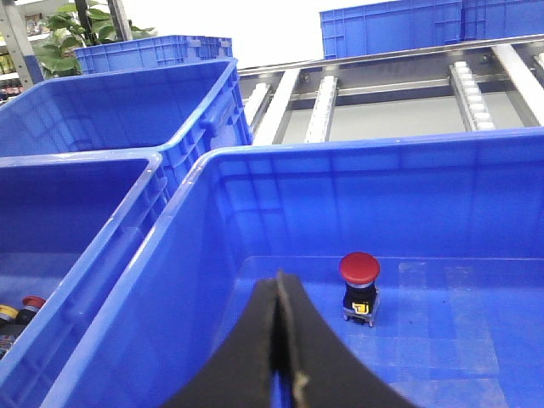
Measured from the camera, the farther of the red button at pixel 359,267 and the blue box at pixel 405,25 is the blue box.
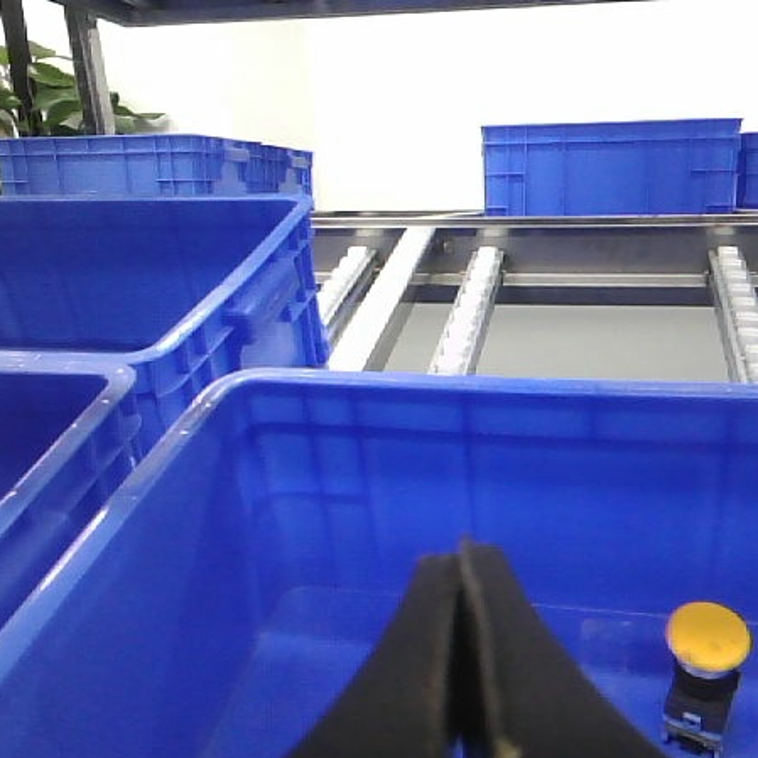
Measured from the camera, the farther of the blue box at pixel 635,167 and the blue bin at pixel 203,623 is the blue box.
